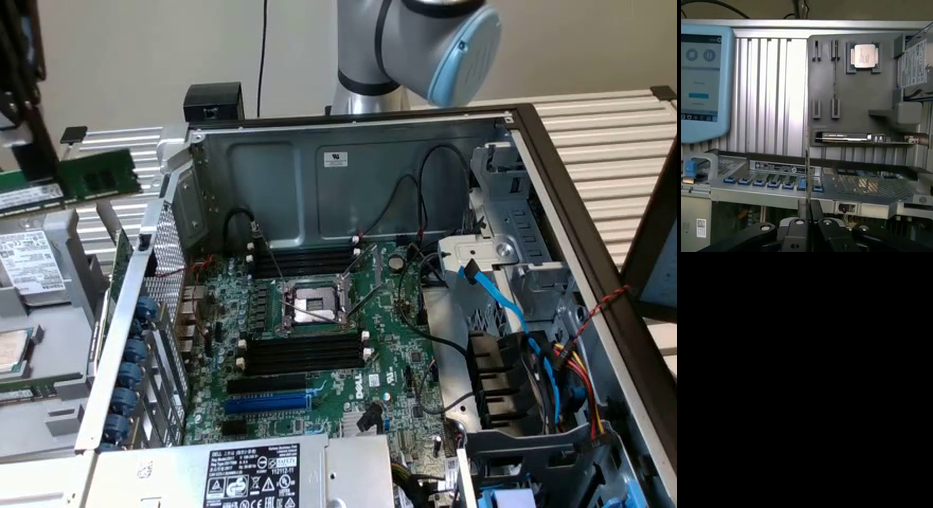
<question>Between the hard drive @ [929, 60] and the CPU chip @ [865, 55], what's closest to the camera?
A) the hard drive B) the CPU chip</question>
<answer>A) the hard drive</answer>
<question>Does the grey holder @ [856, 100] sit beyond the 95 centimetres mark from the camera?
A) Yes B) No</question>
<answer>B) No</answer>
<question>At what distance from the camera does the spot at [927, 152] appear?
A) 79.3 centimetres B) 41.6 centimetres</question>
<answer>B) 41.6 centimetres</answer>
